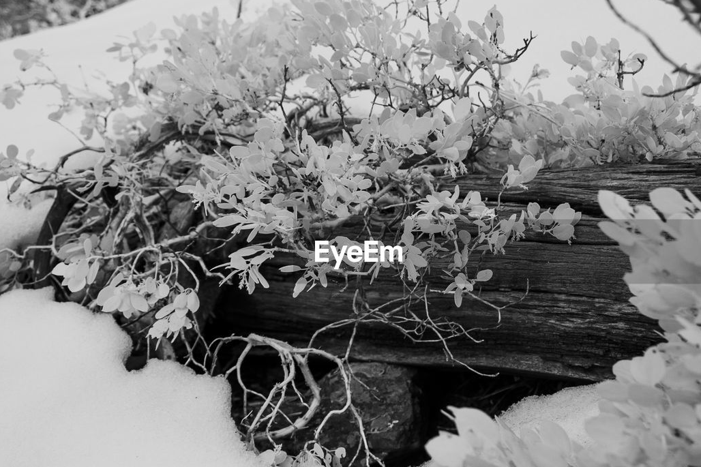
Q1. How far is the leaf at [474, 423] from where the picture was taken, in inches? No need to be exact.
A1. 17 inches

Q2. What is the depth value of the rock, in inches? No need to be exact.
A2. 30 inches

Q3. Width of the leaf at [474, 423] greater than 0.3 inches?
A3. Yes

